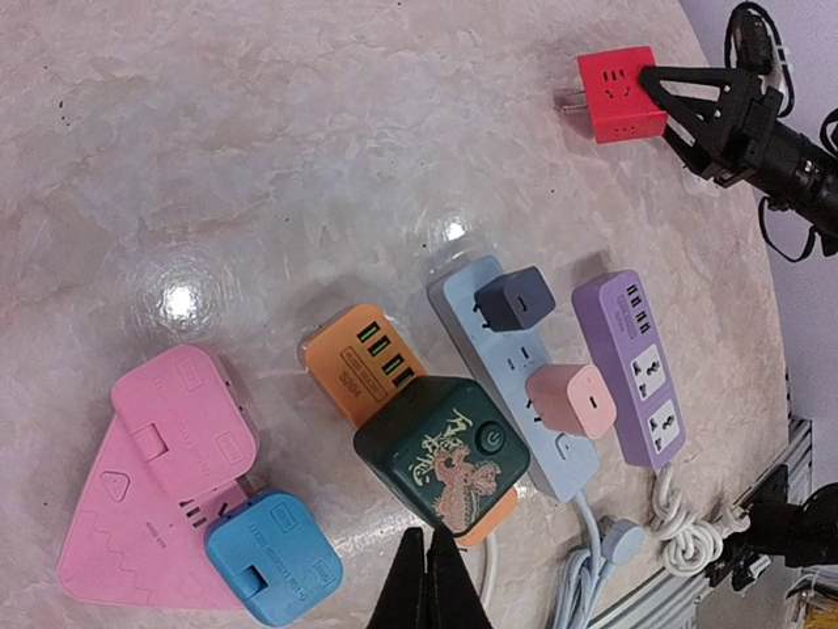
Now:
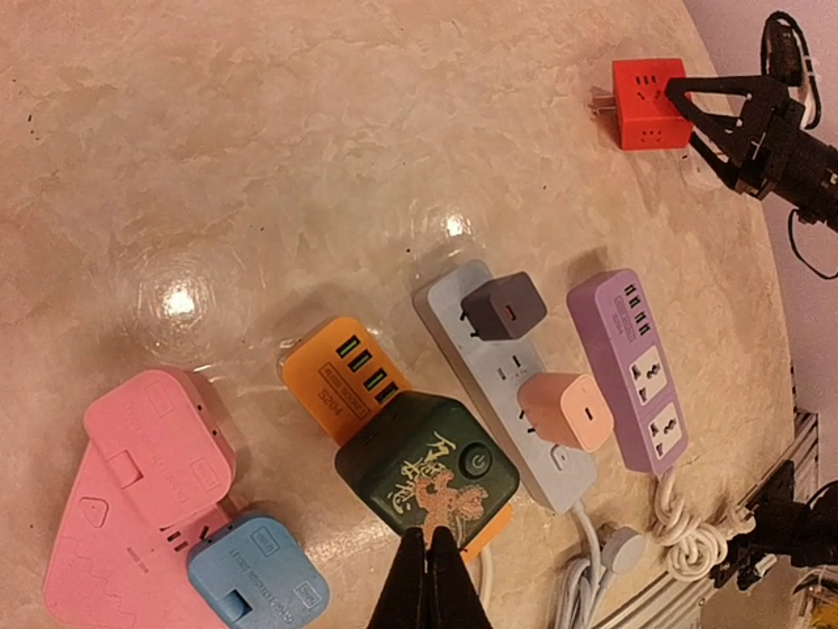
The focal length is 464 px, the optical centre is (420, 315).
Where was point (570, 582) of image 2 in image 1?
[571, 572]
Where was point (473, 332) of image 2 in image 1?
[485, 323]
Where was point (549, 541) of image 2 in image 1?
[551, 531]
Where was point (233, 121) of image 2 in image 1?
[261, 116]
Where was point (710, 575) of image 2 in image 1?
[705, 574]
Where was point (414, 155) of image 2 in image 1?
[431, 156]
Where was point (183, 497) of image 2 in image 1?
[208, 470]
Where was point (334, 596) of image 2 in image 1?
[346, 577]
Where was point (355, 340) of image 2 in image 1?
[375, 326]
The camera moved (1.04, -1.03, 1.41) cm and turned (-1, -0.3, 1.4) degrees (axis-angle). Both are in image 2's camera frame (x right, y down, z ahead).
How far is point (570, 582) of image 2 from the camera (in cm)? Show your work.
In image 1: (571, 572)
Lens distortion: too large to triangulate
Depth ≈ 29.0 cm
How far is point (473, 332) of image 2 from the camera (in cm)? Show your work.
In image 1: (485, 323)
Lens distortion: small
Without the rotation = (485, 323) rotated by (1, 0.3, -1.4) degrees = (488, 313)
Disparity in y = 313 - 332 = -19 px
Pixels from centre = 313 - 315 = -2 px
Depth = (focal length × move down - pixels from centre × move ahead) / disparity = (464 × (-1.03) - (-2) × 1.41) / (-19) = (-477.92 - (-2.82)) / (-19) = -475.1 / (-19) = 25.0 cm
